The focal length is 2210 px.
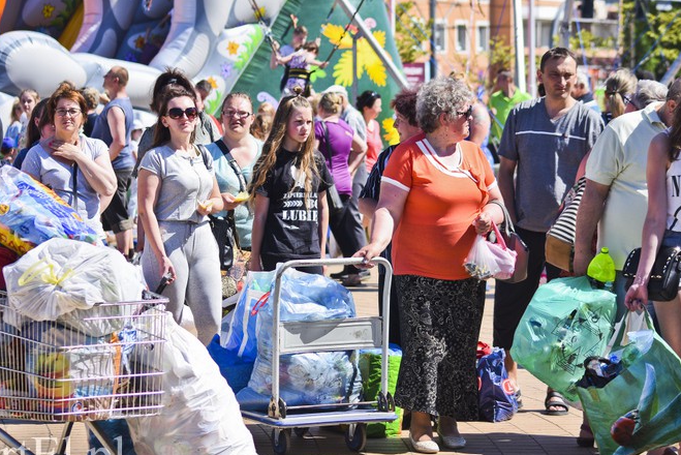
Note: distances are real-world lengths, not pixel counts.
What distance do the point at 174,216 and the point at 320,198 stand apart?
6.89ft

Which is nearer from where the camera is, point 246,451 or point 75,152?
point 246,451

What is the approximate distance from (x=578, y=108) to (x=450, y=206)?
2203mm

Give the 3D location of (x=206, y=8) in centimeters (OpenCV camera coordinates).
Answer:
(-207, -337, 3413)

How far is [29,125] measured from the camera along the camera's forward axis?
1389cm

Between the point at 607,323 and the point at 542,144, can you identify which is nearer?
the point at 607,323

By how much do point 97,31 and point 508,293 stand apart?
2419cm

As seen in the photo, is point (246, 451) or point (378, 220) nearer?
point (246, 451)

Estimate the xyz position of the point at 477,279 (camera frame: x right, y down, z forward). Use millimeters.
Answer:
(738, 280, 11891)

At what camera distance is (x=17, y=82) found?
30799 millimetres

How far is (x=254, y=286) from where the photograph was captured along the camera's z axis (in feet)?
38.6

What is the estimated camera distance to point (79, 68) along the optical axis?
105 ft

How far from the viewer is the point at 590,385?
10.3m

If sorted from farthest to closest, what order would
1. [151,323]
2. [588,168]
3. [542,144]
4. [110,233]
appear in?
[110,233] → [542,144] → [588,168] → [151,323]

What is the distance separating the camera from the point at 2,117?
99.2 feet

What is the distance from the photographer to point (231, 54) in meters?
34.4

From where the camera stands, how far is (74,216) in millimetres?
9451

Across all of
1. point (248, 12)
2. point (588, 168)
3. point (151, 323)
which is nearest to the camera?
point (151, 323)

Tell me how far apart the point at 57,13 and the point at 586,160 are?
30.5m

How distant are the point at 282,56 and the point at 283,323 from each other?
20.8m

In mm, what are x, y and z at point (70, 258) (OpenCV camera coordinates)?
(-1071, 121, 8795)

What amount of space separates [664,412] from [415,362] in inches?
84.6

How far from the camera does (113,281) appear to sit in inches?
346
